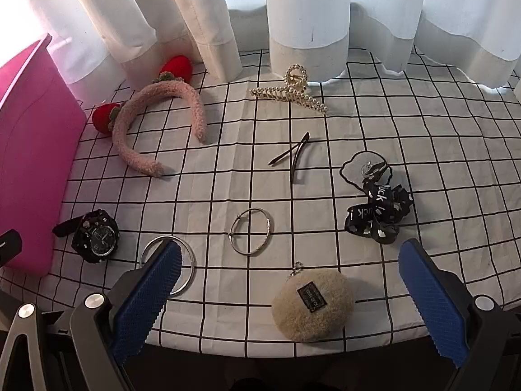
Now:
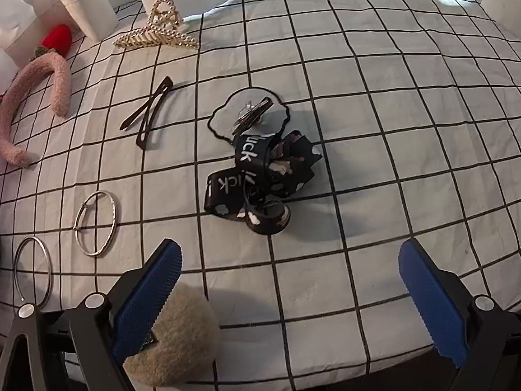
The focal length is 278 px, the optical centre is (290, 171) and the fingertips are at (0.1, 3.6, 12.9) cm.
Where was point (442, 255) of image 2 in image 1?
[474, 265]
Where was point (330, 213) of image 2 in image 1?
[415, 235]
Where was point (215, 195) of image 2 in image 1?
[354, 219]
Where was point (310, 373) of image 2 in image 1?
[403, 329]
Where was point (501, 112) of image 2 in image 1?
[517, 178]
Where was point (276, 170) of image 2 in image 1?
[395, 208]
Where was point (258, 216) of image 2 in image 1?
[384, 233]
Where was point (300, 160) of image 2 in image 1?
[402, 202]
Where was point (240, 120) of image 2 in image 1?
[370, 175]
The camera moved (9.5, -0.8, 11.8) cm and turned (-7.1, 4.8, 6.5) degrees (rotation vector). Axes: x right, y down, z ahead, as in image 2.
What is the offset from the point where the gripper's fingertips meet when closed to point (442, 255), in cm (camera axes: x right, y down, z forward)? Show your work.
In image 1: (474, 265)
Lens distortion: too large to triangulate
Depth ≈ 16.6 cm
Right of the camera ≈ 10.5 cm
Down from the camera ≈ 5.8 cm
Offset = (right, down, depth) - fingertips = (10.5, 5.8, 16.6) - (0.1, 3.6, 12.9) = (10.4, 2.2, 3.7) cm
Between the fingers? no
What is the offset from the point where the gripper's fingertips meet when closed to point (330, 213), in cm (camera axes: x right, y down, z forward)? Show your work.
In image 1: (415, 235)
Lens distortion: too large to triangulate
Depth ≈ 18.3 cm
Right of the camera = (x - centre x) × depth / focal length = (330 - 290) × 18.3 / 278 = 2.6 cm
Down from the camera = (y - centre y) × depth / focal length = (213 - 171) × 18.3 / 278 = 2.8 cm
Offset = (right, down, depth) - fingertips = (2.6, 2.8, 18.3) - (0.1, 3.6, 12.9) = (2.5, -0.8, 5.4) cm
Between the fingers? no
